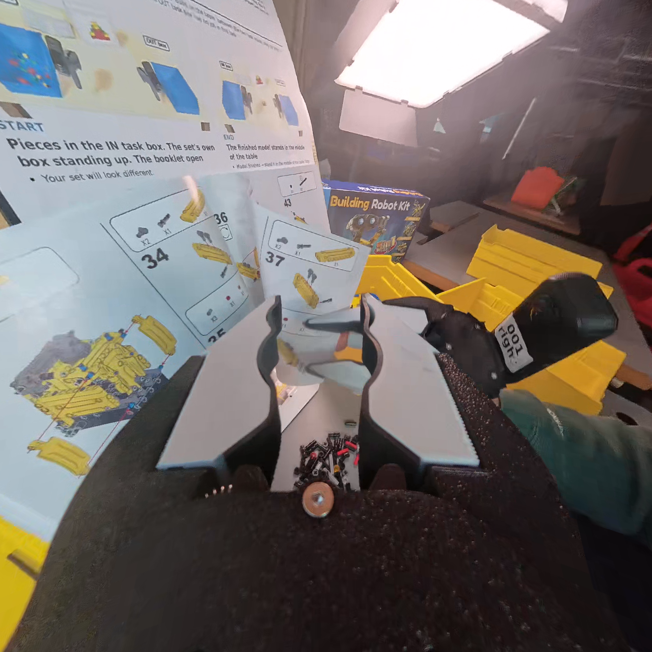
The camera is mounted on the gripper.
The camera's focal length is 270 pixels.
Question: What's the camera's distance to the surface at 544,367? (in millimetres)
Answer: Depth: 201 mm.

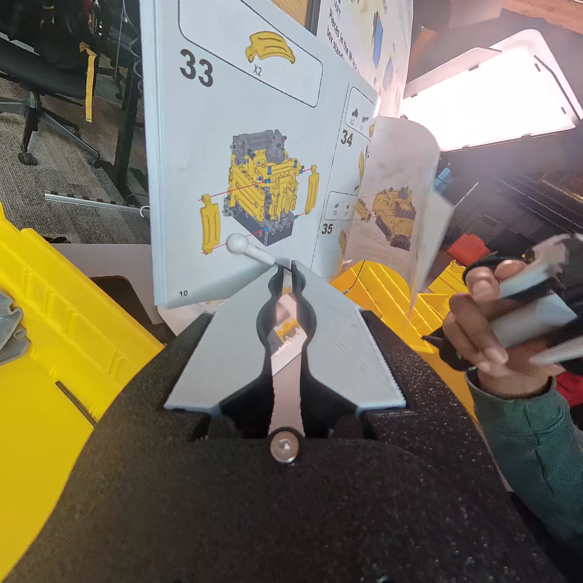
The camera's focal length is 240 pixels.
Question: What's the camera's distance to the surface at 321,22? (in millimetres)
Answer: Depth: 127 mm.

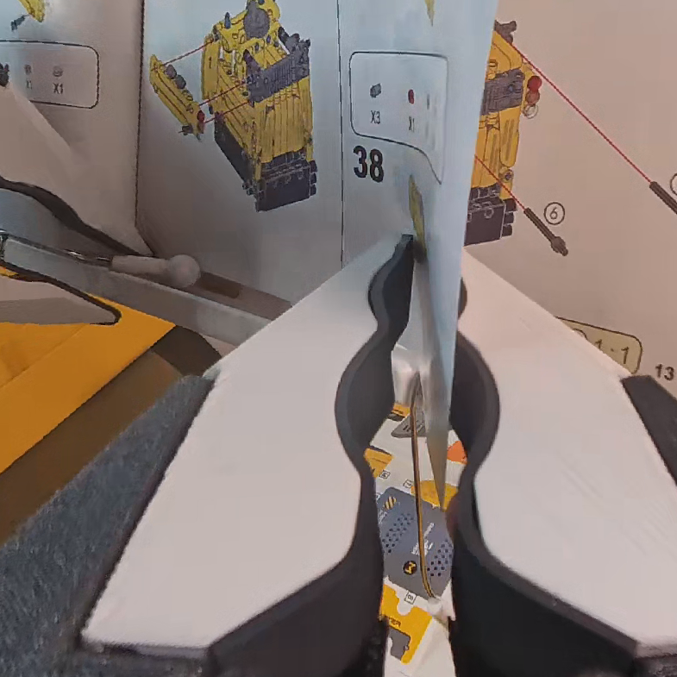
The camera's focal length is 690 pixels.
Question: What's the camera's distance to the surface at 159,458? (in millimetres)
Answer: Depth: 86 mm.

